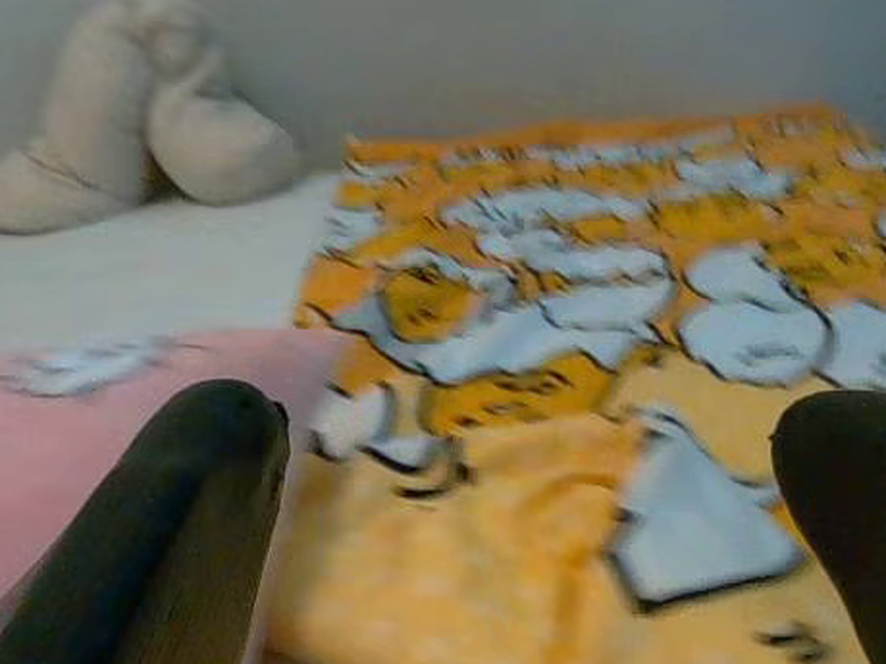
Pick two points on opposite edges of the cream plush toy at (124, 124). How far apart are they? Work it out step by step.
Real span ~ 28.5 cm
Edges: (105, 0), (137, 204)
Apparent span = sqrt((137 - 105)**2 + (204 - 0)**2) = 206 px
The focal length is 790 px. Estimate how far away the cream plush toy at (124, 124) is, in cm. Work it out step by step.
Depth = focal length * real span / apparent span = 790 * 28.5 / 206 = 109.3 cm
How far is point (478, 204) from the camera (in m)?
0.963
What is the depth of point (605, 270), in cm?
73.3
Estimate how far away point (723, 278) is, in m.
0.685
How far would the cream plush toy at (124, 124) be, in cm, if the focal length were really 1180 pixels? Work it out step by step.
Depth = focal length * real span / apparent span = 1180 * 28.5 / 206 = 163.3 cm
